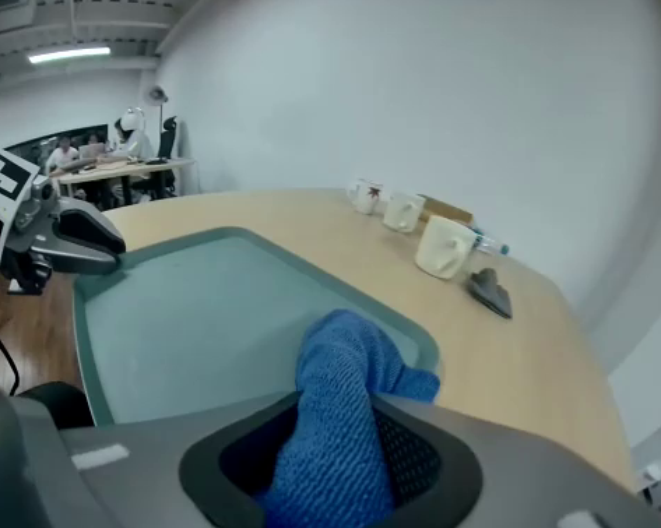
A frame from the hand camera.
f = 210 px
Estimate how far from the lens pixel [252, 298] is. Measure in m. Just the number.

0.206

Checking: how far is pixel [224, 118] from my camera right now (m)? Just the number.

1.613

Estimate the distance between the camera and pixel [373, 368]. Measure in m. Just the number.

0.112

Estimate depth: pixel [482, 375]. Measure in m. Just the number.

0.161

How far off is pixel [509, 253] from whoever took this picture (m)? Just the number.

0.651

Is pixel [291, 137] farther from the camera than pixel [348, 443]? Answer yes or no.

Yes

